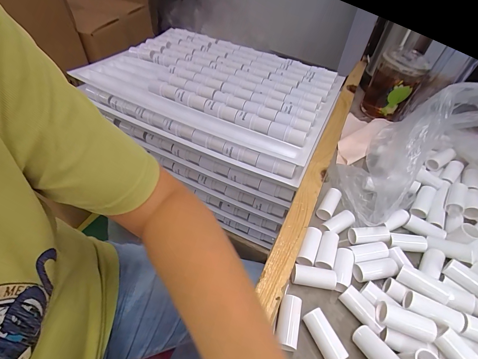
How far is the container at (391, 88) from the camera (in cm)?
50.7
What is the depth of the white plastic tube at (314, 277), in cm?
28.7
